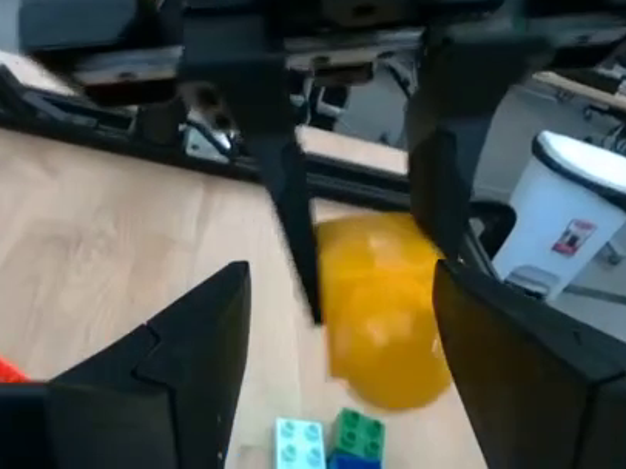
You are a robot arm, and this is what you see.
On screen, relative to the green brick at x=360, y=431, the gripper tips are higher.
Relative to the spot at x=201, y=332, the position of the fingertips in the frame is higher.
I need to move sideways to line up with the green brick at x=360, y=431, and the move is 3.3 centimetres right.
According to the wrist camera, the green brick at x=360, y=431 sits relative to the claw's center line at 20.4 centimetres down.
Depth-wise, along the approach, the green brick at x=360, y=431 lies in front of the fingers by 15.5 centimetres.
